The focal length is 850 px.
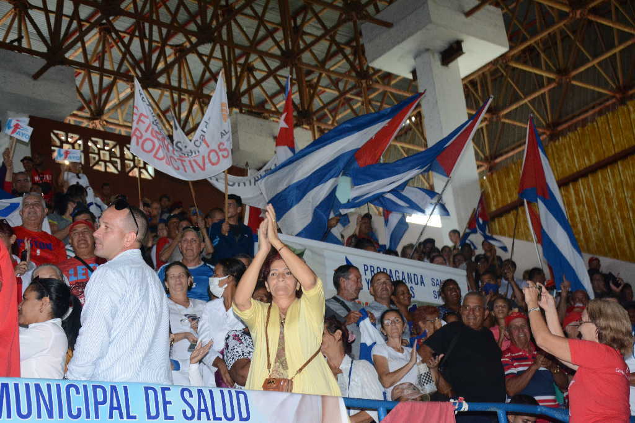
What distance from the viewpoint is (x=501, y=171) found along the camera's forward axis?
20.2 meters

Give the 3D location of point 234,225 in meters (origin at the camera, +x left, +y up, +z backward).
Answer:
(0.78, -0.13, -7.97)

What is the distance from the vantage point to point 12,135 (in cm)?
842

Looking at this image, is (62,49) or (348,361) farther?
(62,49)

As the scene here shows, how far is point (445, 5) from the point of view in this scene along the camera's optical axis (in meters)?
15.0

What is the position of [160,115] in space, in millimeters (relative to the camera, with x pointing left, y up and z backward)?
(3431, 2098, -18516)

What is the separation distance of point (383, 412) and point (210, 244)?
4077 millimetres

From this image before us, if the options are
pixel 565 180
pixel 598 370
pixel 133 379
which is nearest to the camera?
pixel 133 379

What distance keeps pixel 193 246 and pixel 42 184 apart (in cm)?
416

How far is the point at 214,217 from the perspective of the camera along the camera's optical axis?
8.26m

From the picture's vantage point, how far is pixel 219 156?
756cm

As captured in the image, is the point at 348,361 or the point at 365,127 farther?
the point at 365,127

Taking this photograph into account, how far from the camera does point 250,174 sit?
398 inches

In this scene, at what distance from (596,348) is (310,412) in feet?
5.29

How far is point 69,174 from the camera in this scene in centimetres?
1071

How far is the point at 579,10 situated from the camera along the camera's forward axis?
16.7 metres

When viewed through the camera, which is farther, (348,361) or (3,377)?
(348,361)

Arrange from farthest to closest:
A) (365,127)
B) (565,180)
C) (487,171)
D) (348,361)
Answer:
(487,171), (565,180), (365,127), (348,361)

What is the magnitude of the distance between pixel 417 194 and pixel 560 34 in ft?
41.7

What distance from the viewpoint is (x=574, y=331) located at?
653 centimetres

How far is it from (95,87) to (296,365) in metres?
19.6

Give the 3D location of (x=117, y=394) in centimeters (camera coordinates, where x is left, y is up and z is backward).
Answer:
(72, -66, -305)

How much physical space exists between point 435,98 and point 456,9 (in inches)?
65.3
